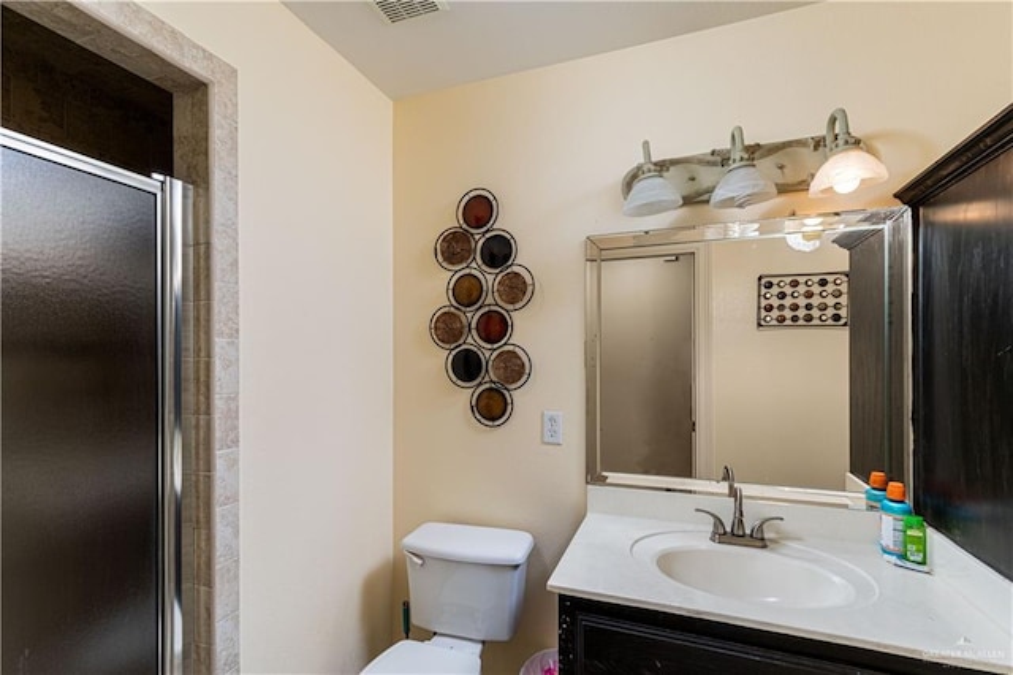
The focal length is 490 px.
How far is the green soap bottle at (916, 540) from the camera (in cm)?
123.5
